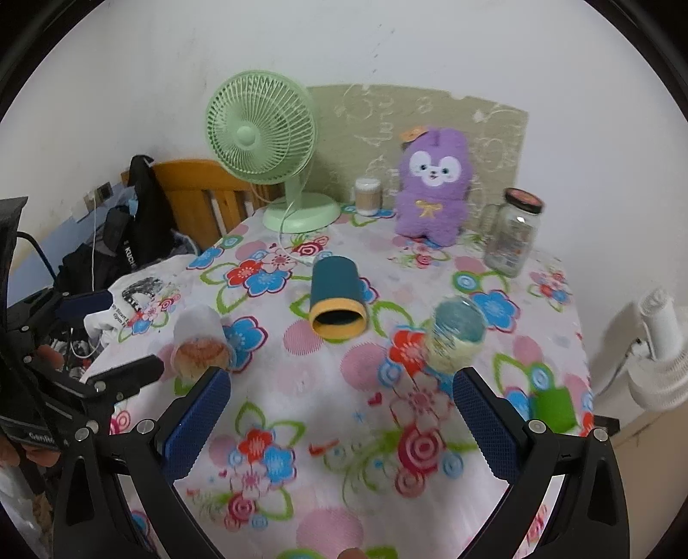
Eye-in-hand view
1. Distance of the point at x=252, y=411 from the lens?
25.7 centimetres
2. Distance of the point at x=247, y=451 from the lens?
22.2 centimetres
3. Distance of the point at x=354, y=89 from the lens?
42.5 centimetres
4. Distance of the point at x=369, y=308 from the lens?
36.4 centimetres
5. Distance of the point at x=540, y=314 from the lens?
33.6 centimetres
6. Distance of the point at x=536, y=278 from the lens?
39.9 centimetres
